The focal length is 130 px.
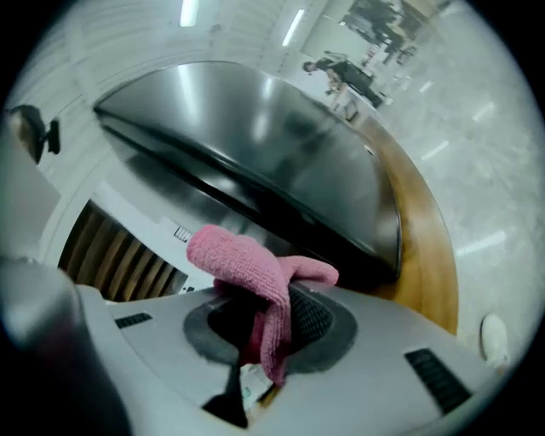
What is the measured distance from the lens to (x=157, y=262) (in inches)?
73.84

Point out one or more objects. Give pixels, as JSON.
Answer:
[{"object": "pink cloth", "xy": [246, 265]}]
